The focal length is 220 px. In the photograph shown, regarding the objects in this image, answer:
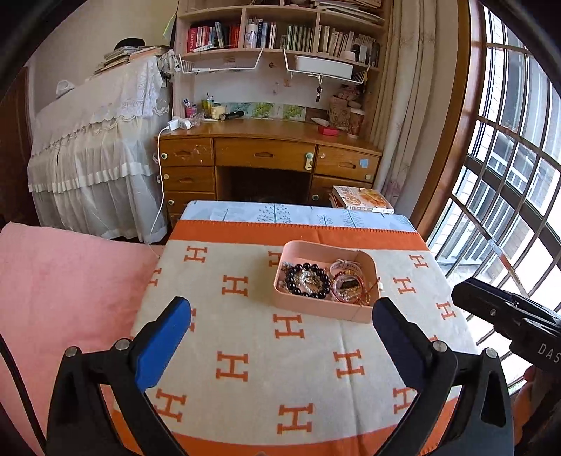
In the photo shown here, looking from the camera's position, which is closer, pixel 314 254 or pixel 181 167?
pixel 314 254

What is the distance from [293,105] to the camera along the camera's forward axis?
1279 millimetres

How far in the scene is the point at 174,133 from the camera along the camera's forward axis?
3.020 ft

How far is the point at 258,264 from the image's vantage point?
422mm

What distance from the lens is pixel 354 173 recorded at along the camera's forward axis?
3.388 feet

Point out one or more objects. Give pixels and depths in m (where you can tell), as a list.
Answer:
- pale watch strap (347, 265): 0.421 m
- wooden desk (266, 154): 0.992 m
- pink tray (357, 312): 0.317 m
- red cord bracelet (345, 284)
- orange-and-cream H-pattern blanket (252, 343): 0.297 m
- lace-covered piano (98, 147)

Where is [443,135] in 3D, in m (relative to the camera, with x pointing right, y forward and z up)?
(0.701, 0.644, 0.437)

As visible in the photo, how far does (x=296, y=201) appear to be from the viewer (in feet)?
4.742

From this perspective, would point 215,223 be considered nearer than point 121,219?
Yes

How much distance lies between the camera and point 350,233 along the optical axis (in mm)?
517

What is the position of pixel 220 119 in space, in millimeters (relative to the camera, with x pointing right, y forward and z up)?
(-379, 1195, 762)

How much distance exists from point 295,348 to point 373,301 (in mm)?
154

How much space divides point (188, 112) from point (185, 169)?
473 mm

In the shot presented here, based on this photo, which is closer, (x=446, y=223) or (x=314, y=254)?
(x=314, y=254)

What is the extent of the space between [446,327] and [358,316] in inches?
8.62

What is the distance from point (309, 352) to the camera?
0.958 ft

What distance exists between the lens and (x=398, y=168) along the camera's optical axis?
0.953 m

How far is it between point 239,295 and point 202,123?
1157 mm
